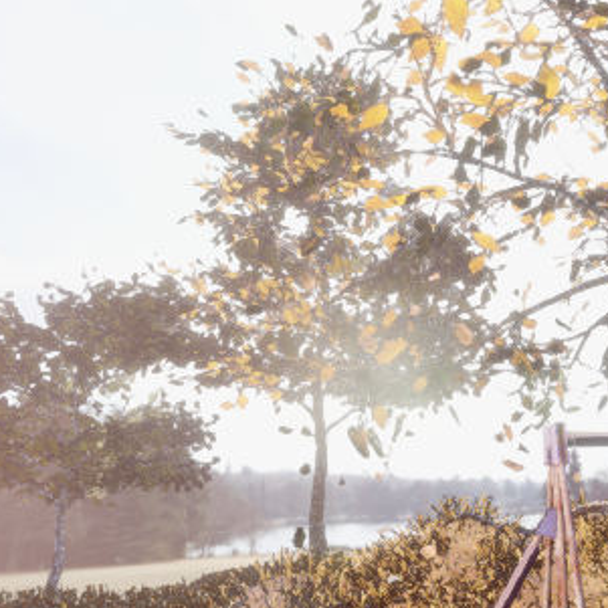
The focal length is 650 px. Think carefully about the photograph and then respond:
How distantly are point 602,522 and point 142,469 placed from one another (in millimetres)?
26223

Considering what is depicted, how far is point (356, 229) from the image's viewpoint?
38.7 m

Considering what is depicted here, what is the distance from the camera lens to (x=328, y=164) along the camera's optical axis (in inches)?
1725

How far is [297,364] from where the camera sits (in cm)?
3802

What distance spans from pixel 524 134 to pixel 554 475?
1093 cm

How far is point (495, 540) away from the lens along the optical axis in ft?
63.0

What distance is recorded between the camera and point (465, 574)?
1930cm

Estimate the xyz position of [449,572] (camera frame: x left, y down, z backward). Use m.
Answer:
(-4.52, 8.39, -18.65)

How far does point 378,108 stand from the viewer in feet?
48.3

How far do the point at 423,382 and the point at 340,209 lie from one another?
23.8 metres

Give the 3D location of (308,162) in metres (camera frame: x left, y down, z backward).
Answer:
(-0.73, -8.39, -43.16)

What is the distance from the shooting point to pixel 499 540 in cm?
1880

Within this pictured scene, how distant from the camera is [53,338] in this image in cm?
3806

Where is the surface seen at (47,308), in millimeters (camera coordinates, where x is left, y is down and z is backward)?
(13459, 711, -39072)

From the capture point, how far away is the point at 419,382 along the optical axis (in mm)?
20446

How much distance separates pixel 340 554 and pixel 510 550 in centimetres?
796

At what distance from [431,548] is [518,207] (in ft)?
39.1
